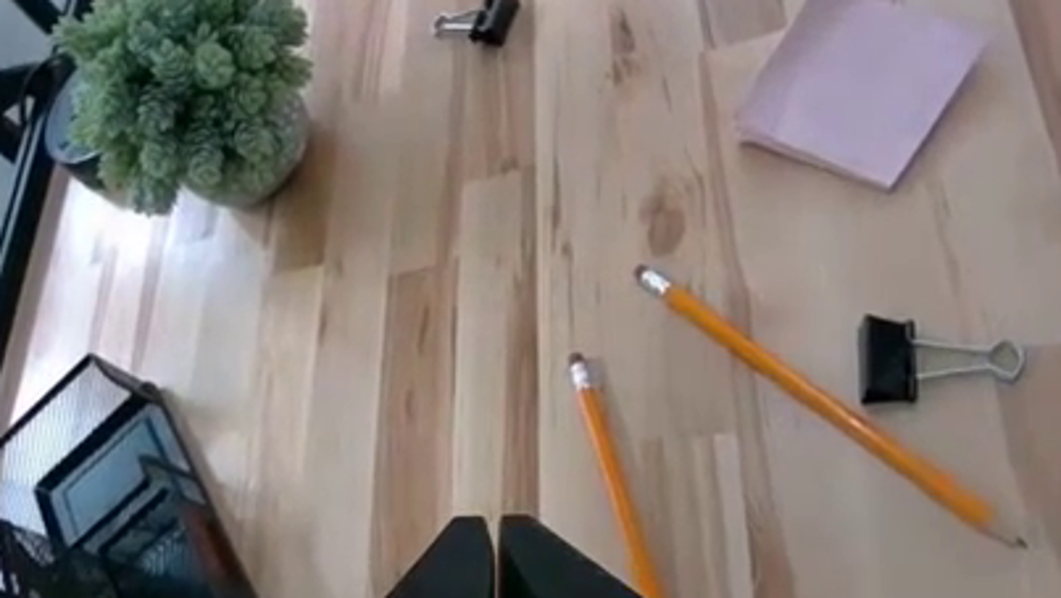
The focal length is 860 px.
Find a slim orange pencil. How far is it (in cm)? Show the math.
Position in the image: (912, 467)
Opposite edges: (639, 271), (1024, 546)
Size in pixels = sqrt((1024 - 639)^2 + (546 - 271)^2) = 473 px
True size ≈ 18.8 cm
Depth = focal length * true size / size in pixels = 860 * 18.8 / 473 = 34.2 cm
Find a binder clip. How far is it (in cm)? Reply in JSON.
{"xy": [888, 375], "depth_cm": 33.1}
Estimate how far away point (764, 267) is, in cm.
37.8
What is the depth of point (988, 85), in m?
0.361
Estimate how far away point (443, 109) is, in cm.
50.5
